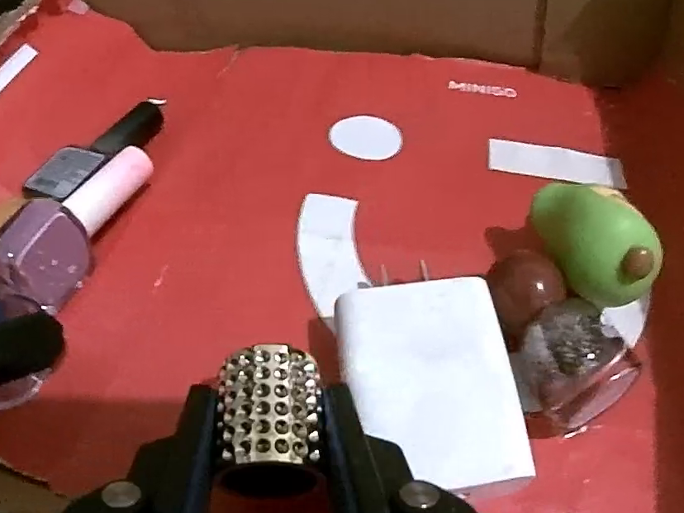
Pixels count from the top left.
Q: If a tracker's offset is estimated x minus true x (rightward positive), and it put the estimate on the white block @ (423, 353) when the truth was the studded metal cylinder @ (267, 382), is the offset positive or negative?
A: positive
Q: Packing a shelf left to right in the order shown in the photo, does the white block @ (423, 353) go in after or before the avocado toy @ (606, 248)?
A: before
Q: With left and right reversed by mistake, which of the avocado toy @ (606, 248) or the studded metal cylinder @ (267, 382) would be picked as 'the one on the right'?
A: the studded metal cylinder
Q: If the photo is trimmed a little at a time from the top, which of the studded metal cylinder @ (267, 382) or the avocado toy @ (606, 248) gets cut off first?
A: the avocado toy
